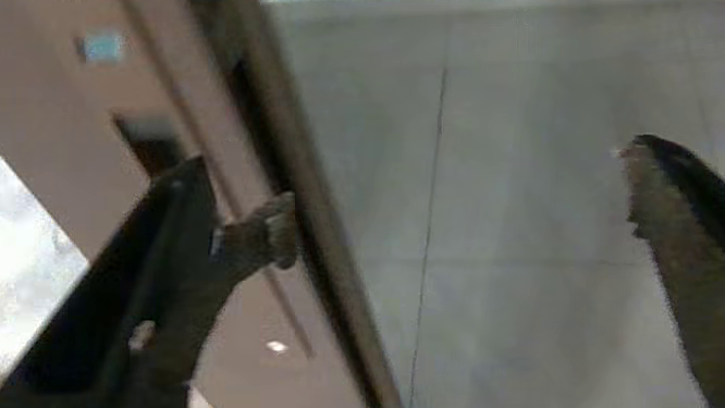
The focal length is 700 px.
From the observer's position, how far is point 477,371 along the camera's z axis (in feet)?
4.355

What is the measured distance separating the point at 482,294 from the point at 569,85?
2.004ft

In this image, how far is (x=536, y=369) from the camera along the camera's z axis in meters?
1.309

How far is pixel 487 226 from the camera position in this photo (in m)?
1.509

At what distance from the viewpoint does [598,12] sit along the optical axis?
1.824 m

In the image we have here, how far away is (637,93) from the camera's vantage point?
1.644m

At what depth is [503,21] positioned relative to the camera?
1.877 m

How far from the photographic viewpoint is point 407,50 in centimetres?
188.6

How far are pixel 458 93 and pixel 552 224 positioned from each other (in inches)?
18.06

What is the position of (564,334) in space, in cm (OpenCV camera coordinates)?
(38.5, 24.8, 133.4)

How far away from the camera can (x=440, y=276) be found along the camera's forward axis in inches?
57.63

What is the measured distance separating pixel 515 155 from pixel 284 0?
0.875 m

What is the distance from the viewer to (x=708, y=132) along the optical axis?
60.57 inches

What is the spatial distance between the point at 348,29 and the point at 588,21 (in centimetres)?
65.8

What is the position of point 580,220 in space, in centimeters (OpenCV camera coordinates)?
(46.2, 3.3, 147.4)

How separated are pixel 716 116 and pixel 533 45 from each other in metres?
0.484

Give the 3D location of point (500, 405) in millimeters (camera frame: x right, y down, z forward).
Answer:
(252, 367, 1281)
